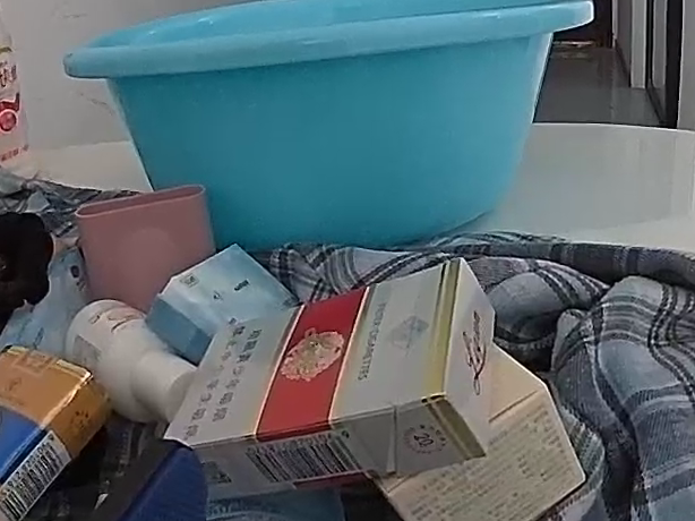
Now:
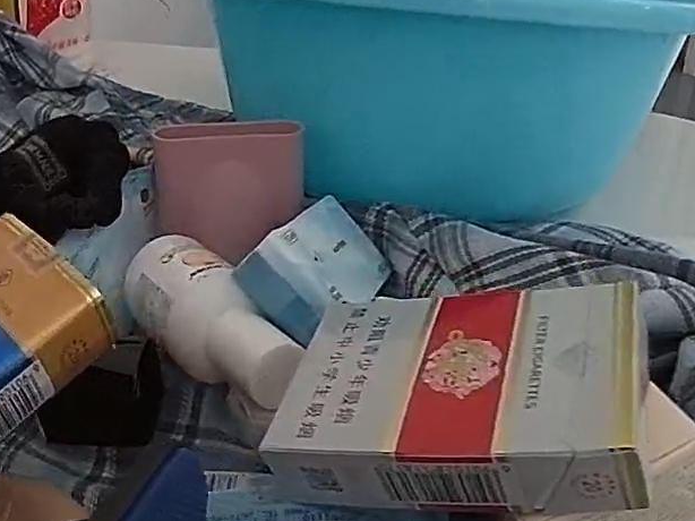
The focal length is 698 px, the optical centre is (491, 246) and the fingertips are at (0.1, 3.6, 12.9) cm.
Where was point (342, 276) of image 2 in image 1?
[244, 311]
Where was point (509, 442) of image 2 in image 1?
[343, 409]
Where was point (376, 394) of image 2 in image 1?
[245, 392]
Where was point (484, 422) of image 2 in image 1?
[325, 396]
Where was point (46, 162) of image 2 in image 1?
out of view
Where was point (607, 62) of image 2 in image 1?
[475, 75]
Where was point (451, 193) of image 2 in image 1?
[354, 225]
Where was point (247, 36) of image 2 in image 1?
[150, 117]
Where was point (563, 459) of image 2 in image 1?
[387, 415]
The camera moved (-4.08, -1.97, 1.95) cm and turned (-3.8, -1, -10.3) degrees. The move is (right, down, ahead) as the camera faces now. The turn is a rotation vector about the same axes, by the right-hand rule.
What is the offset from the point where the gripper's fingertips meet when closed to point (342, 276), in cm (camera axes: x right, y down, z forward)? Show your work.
In image 1: (244, 311)
Lens distortion: too large to triangulate
Estimated depth ≈ 23.6 cm
Right of the camera = (x - centre x) * depth / focal length = (342 - 491) * 23.6 / 698 = -5.0 cm
Down from the camera = (y - centre y) * depth / focal length = (276 - 246) * 23.6 / 698 = 1.0 cm
Offset = (right, down, depth) - fingertips = (-5.0, 1.0, 23.6) - (0.1, 3.6, 12.9) = (-5.1, -2.6, 10.7) cm
If I closed now, would that point be between the fingertips? no
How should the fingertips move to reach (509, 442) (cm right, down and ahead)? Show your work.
In image 1: (343, 409)
Lens distortion: small
With the camera's turn undone = (343, 409) rotated by (3.8, 1, 10.3) degrees = (335, 333)
Parallax in x = 335 - 509 = -174 px
Pixels from centre = 335 - 491 = -156 px
Depth = (focal length * move right - pixels from centre * move ahead) / parallax = (698 * (-4.08) - (-156) * 1.95) / (-174) = (-2847.84 - (-304.2)) / (-174) = -2543.64 / (-174) = 14.6 cm
Right of the camera = (x - centre x) * depth / focal length = (509 - 491) * 14.6 / 698 = 0.4 cm
Down from the camera = (y - centre y) * depth / focal length = (442 - 246) * 14.6 / 698 = 4.1 cm
Offset = (right, down, depth) - fingertips = (0.4, 4.1, 14.6) - (0.1, 3.6, 12.9) = (0.3, 0.5, 1.7) cm
If I closed now, would that point be between the fingertips? no
